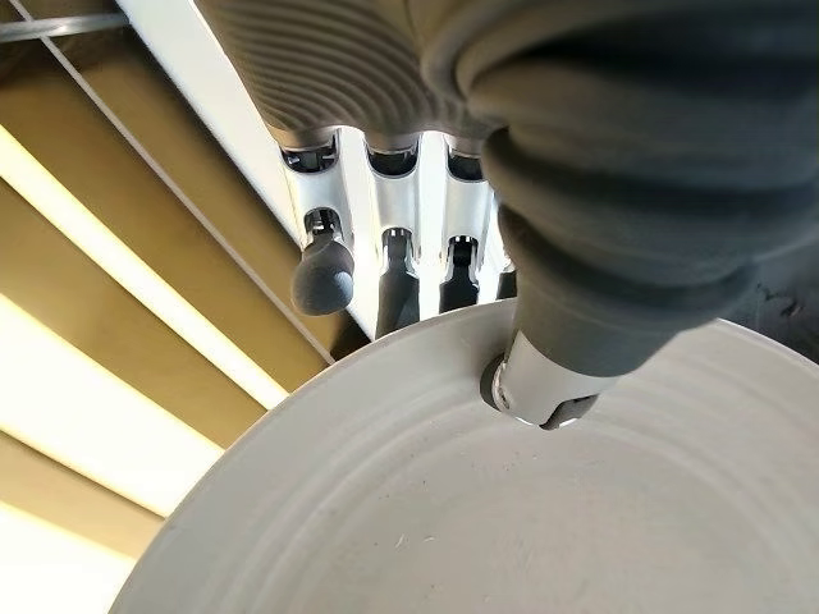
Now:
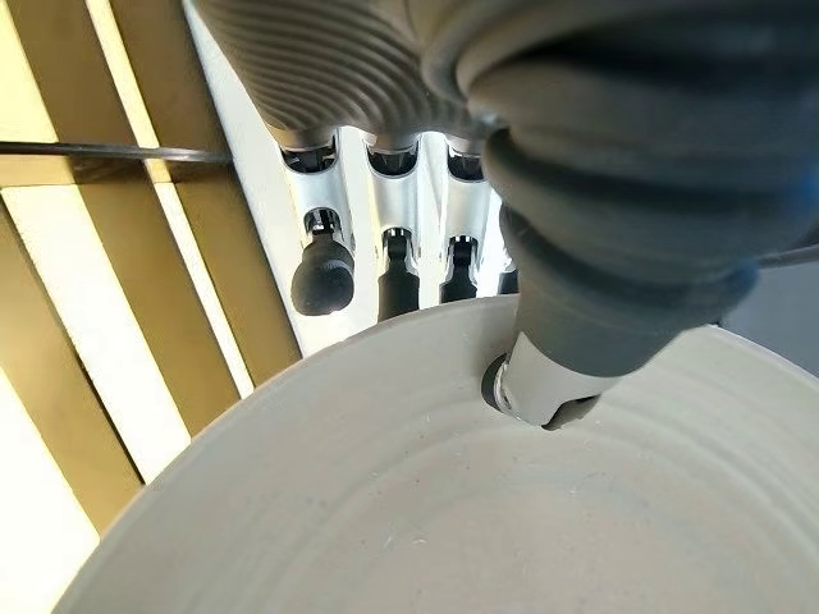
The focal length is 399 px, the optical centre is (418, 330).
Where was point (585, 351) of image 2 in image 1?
on the gripper
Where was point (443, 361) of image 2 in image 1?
moved
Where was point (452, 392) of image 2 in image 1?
moved
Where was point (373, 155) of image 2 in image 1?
on the gripper
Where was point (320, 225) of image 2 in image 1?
on the gripper
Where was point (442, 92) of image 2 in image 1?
on the gripper
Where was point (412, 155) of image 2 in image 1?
on the gripper
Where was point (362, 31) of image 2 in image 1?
on the gripper
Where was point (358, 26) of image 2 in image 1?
on the gripper
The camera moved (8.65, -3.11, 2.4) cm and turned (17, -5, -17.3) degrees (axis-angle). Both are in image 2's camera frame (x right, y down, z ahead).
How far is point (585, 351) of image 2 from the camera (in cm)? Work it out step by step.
In image 1: it moves with the camera, so can't triangulate
Estimated depth ≈ 7.4 cm
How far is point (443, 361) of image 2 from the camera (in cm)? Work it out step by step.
In image 1: it moved, so can't triangulate
Estimated depth ≈ 10.7 cm
